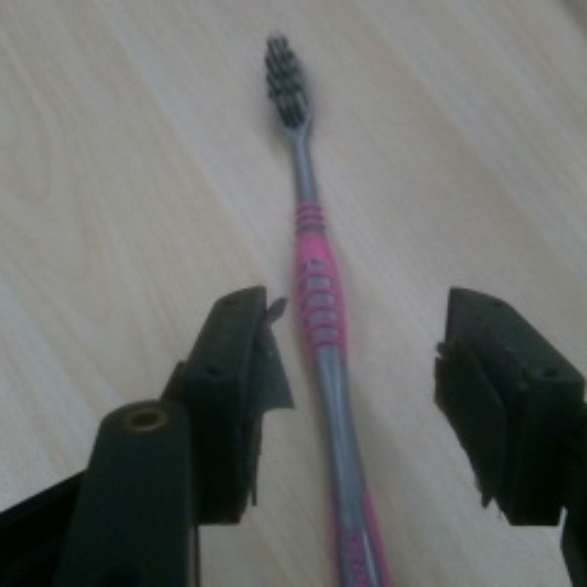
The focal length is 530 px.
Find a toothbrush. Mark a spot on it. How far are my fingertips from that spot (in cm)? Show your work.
Where the fingertips would meet: at (348, 334), depth ≈ 11.2 cm
Toothbrush: at (321, 297), depth ≈ 15.5 cm
Forward = object depth − fingertip depth = 15.5 − 11.2 = 4.3 cm
Right of the fingertips ≈ -0.4 cm
Down from the fingertips ≈ -0.8 cm
Straight-line distance = √(forward² + right² + down²) = √(4.3² + (-0.4)² + (-0.8)²) = 4.4 cm
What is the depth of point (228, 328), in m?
0.09
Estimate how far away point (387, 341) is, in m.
0.16
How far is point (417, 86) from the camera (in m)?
0.18
